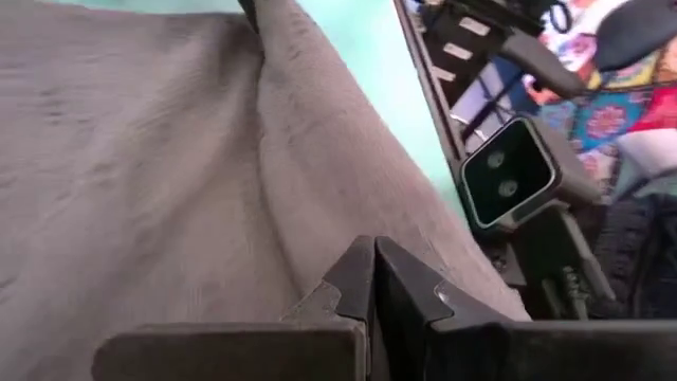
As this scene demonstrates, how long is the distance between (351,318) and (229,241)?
74 mm

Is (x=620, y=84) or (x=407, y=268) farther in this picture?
(x=620, y=84)

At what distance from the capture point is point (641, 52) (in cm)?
108.9

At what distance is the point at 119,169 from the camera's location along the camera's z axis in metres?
0.12

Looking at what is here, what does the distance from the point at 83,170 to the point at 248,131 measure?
0.212 feet

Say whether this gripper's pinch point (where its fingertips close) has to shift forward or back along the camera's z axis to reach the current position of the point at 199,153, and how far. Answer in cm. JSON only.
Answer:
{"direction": "forward", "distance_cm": 2.9}

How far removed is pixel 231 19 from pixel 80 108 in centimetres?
10.4

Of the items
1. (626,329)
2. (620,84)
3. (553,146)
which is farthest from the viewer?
(620,84)

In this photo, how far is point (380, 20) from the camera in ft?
0.98

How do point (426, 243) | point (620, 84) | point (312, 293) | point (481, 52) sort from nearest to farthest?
point (312, 293) < point (426, 243) < point (481, 52) < point (620, 84)

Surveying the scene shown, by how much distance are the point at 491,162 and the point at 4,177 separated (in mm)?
192

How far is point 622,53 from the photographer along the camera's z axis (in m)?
1.13

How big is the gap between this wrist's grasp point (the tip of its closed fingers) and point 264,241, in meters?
0.04

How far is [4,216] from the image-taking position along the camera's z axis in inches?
4.02

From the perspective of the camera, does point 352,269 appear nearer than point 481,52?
Yes

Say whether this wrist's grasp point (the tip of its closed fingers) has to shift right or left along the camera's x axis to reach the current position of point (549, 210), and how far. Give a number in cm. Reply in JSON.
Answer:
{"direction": "right", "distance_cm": 7.8}

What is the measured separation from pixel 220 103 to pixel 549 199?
0.499 ft

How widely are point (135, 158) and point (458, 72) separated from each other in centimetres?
56.3

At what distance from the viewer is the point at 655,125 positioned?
5.055ft

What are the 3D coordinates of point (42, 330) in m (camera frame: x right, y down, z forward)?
(-0.079, 0.036, 0.090)

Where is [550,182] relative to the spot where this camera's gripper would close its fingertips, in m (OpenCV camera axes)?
(0.074, -0.024, 0.028)

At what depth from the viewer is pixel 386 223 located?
107 millimetres

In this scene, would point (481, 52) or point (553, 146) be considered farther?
point (481, 52)

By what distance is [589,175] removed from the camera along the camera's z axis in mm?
145

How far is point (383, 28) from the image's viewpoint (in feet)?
0.95

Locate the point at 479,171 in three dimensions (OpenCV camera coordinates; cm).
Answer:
(7.1, -1.1, 17.5)

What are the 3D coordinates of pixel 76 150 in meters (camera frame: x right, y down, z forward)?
(-0.094, -0.015, 0.120)
